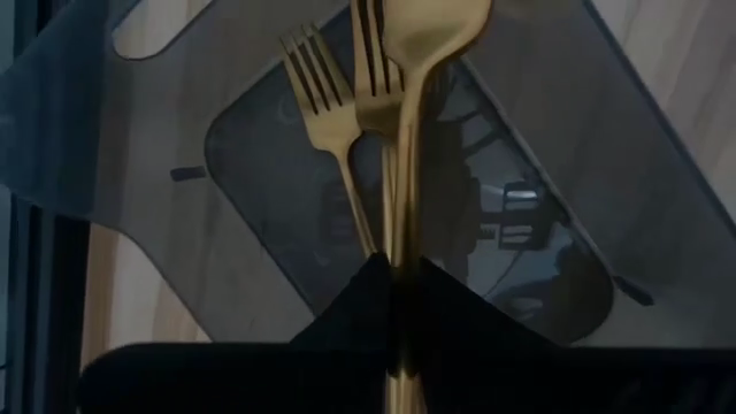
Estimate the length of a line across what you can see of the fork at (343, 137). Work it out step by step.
True span ≈ 2.1 cm
Edges: (315, 147), (361, 132)
Apparent span = √((361 − 315)² + (147 − 132)²) = 48 px
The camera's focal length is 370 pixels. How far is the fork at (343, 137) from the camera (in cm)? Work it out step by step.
Distance = focal length × true span ÷ apparent span = 370 × 2.1 ÷ 48 = 16.2 cm
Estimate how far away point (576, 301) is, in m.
0.162
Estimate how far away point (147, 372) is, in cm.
3.4
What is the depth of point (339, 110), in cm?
15.3
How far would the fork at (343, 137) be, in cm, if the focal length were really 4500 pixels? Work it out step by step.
Distance = focal length × true span ÷ apparent span = 4500 × 2.1 ÷ 48 = 196.9 cm
